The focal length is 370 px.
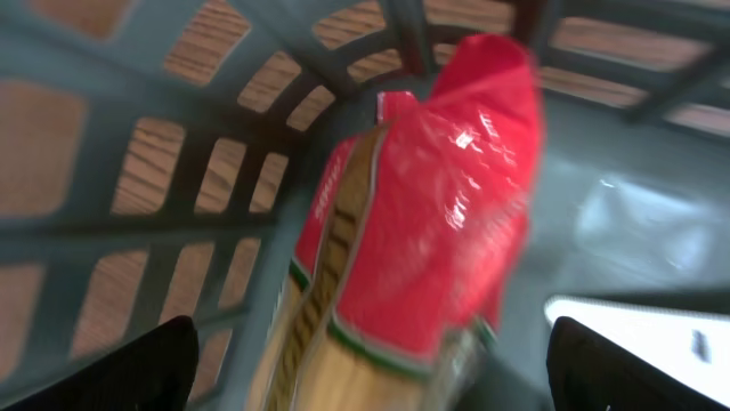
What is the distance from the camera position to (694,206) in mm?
115

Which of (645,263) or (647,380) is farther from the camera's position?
(645,263)

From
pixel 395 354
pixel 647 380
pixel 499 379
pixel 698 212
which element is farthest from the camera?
pixel 499 379

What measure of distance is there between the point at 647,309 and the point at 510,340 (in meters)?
0.044

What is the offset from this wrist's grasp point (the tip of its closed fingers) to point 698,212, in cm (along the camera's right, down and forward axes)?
(10.5, -3.2, 1.9)

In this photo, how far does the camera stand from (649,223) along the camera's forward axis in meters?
0.118

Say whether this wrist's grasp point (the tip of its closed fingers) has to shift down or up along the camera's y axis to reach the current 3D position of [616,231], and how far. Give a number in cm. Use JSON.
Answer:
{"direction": "up", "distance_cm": 2.6}

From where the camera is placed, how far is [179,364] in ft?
0.288

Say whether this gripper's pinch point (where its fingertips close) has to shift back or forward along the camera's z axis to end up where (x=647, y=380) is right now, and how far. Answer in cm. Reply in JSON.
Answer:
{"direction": "back", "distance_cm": 3.2}

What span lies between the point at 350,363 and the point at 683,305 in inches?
4.25

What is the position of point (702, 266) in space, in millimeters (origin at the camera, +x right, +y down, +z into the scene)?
(105, 19, 114)

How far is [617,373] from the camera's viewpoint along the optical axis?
0.216ft

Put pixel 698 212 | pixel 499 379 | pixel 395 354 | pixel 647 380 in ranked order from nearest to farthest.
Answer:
1. pixel 647 380
2. pixel 395 354
3. pixel 698 212
4. pixel 499 379

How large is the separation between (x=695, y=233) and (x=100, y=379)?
0.159 meters

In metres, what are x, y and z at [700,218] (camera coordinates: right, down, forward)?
(0.104, 0.004, 0.114)

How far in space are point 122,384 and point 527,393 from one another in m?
0.125

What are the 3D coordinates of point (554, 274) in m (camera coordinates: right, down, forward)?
(0.065, 0.024, 0.128)

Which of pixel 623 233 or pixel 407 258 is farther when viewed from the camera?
pixel 623 233

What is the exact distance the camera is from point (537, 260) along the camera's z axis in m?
0.130

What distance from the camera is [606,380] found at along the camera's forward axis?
6.6 centimetres

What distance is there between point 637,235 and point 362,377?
0.327ft

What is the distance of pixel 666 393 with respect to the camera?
0.197ft

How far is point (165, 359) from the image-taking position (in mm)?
81

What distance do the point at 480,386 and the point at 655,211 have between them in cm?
8.5

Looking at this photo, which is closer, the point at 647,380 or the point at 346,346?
the point at 647,380

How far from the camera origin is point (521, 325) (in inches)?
5.21

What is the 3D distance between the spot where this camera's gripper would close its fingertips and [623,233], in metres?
0.093
